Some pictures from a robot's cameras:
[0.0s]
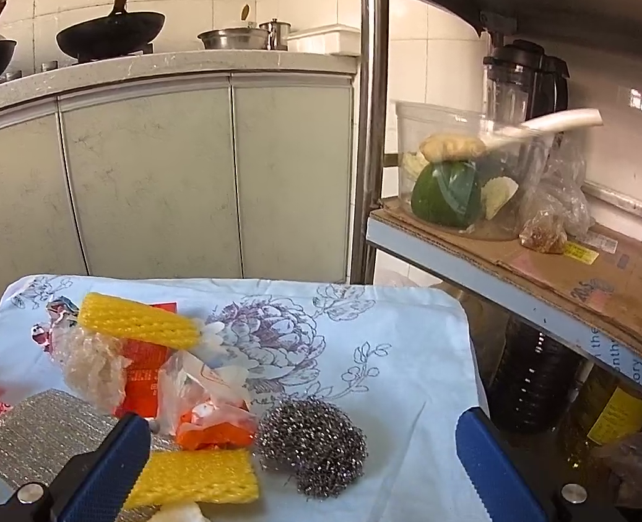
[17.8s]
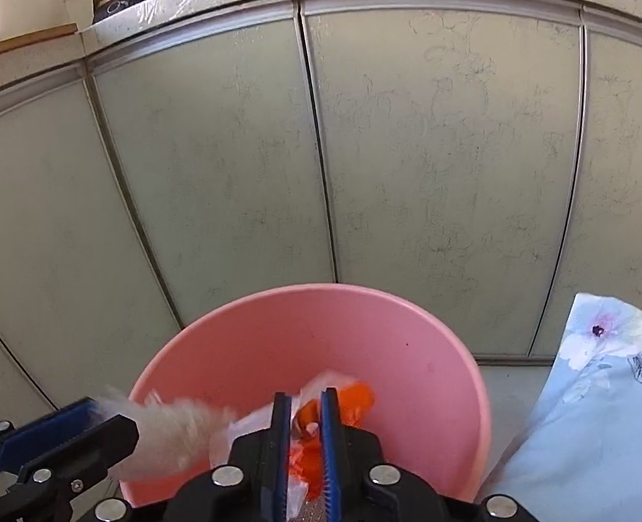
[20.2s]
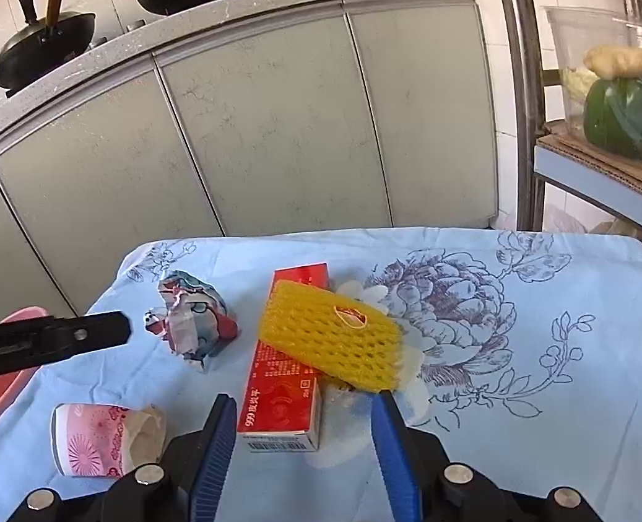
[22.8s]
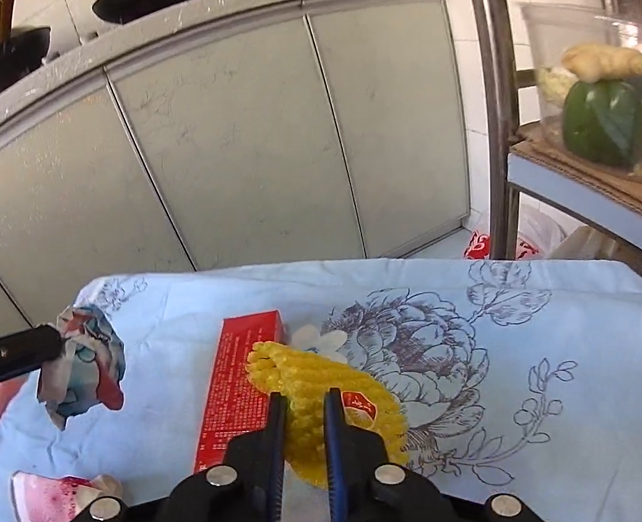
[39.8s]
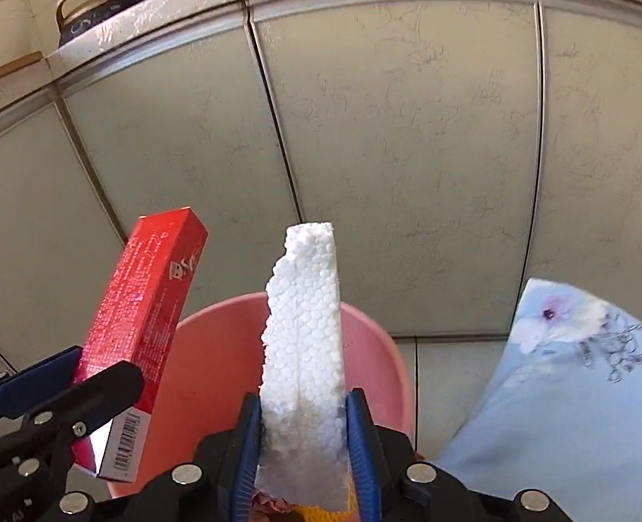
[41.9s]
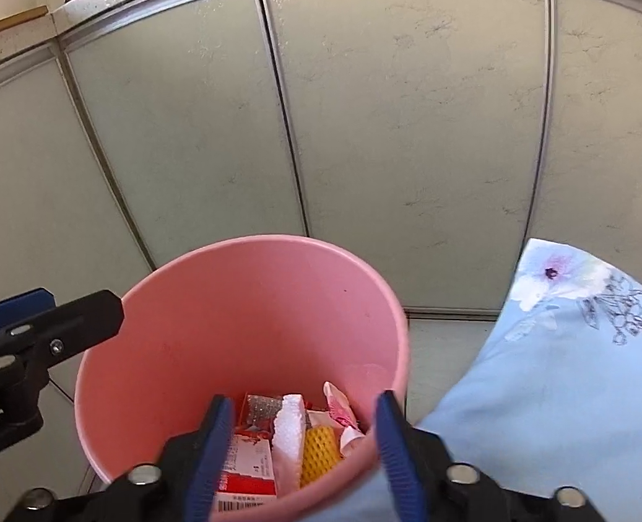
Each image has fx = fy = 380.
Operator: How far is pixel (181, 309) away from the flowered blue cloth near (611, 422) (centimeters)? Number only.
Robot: 32.6
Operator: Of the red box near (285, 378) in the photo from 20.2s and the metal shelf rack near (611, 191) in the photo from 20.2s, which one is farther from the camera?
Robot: metal shelf rack
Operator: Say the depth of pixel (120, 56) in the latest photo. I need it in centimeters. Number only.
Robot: 50.6
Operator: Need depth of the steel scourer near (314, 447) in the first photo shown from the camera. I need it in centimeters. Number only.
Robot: 18.5
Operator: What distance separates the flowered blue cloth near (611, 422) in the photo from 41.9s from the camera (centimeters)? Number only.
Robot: 15.5
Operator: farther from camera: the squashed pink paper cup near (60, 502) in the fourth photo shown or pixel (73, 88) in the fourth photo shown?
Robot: pixel (73, 88) in the fourth photo shown
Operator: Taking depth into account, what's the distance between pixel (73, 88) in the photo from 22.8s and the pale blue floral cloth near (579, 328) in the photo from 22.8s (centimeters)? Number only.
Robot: 76.8
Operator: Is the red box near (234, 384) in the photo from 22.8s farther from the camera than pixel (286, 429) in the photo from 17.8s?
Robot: yes
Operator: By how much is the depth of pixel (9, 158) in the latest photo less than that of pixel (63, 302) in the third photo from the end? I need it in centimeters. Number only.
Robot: 24.2
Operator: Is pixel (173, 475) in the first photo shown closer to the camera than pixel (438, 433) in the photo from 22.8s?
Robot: yes
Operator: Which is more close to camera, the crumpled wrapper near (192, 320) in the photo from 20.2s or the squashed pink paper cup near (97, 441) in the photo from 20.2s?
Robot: squashed pink paper cup
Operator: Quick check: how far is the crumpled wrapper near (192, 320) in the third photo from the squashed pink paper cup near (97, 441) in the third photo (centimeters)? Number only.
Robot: 10.2
